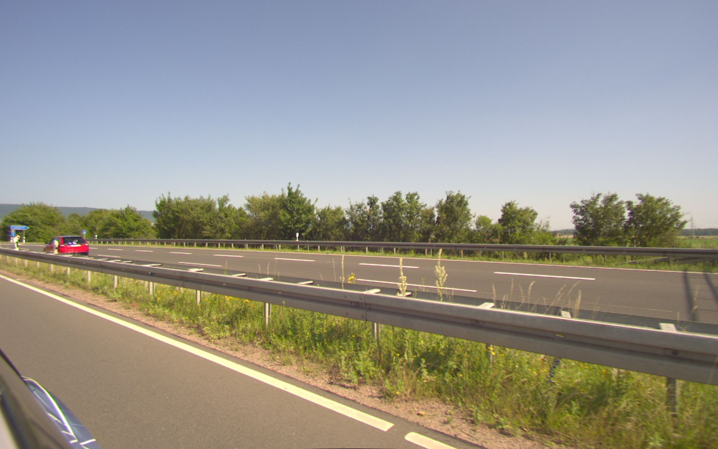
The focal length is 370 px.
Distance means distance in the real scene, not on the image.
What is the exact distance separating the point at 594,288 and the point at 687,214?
13220mm

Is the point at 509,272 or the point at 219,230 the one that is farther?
the point at 219,230

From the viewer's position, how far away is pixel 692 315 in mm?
6827

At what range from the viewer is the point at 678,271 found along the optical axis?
12.7 meters

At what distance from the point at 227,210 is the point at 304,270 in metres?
27.6

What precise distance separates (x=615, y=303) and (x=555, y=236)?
15702 millimetres

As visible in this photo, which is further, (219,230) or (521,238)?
(219,230)

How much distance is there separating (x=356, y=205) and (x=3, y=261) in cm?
2023

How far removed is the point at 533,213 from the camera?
2343cm

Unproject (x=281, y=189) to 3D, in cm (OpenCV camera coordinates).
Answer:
(-632, -284, 3273)

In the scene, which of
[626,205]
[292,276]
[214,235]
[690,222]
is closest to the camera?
[292,276]

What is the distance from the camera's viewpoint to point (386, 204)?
26378mm

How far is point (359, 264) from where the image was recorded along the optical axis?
17.4 meters

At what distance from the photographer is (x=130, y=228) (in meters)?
56.0

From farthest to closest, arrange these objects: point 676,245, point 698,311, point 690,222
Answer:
point 690,222, point 676,245, point 698,311

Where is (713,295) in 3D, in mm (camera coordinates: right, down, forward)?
(8265, 1606, 8563)

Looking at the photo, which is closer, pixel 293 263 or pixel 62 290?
pixel 62 290

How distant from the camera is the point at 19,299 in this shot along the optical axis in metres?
8.37

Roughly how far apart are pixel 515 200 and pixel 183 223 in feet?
125

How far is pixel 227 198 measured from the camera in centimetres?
4175

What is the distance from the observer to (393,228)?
2893cm

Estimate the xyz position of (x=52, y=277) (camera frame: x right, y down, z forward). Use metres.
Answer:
(-9.71, 1.71, 12.04)

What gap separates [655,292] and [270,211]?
29.5m
